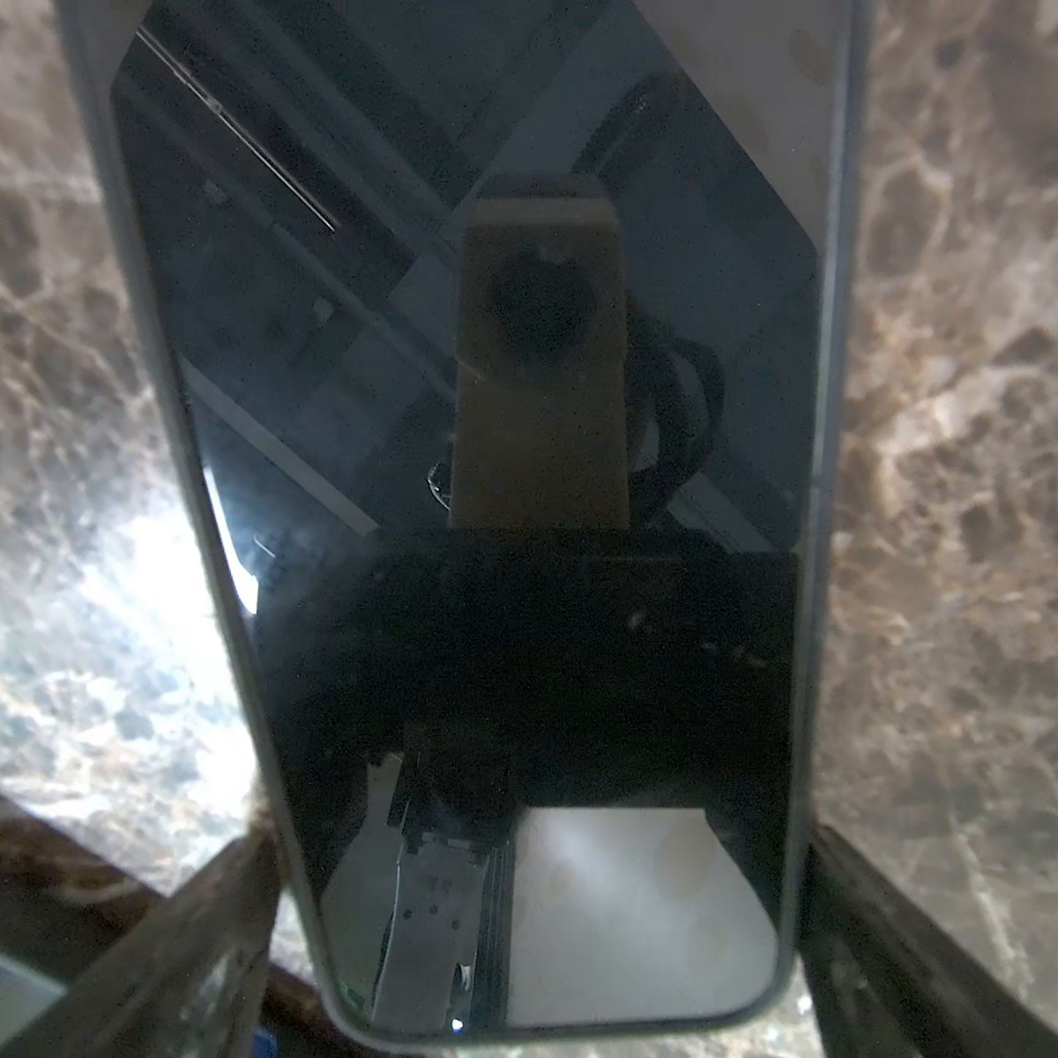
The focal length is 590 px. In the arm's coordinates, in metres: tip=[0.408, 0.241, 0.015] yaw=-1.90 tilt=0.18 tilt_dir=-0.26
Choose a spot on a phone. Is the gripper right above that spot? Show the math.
Phone: at (423, 174)
Where the gripper would land: (525, 862)
Error right in the image ~ -0.011 m
Error up in the image ~ 0.091 m
Image right, in the arm's axes = (cos(yaw), sin(yaw)) = (cos(-1.90), sin(-1.90)) = (-0.323, -0.946)
Image up, in the arm's axes = (-sin(yaw), cos(yaw)) = (0.946, -0.323)
Move = error right * image right + error up * image up = -0.011 * (-0.323, -0.946) + 0.091 * (0.946, -0.323) = (0.090, -0.019) m
Goal = tip + move = (0.408, 0.241) + (0.090, -0.019) = (0.498, 0.222) m
Distance to move = sqrt(0.090**2 + (-0.019)**2) = 0.092 m
Lined up (within 0.02 m)? 0.092 >= 0.02, so no
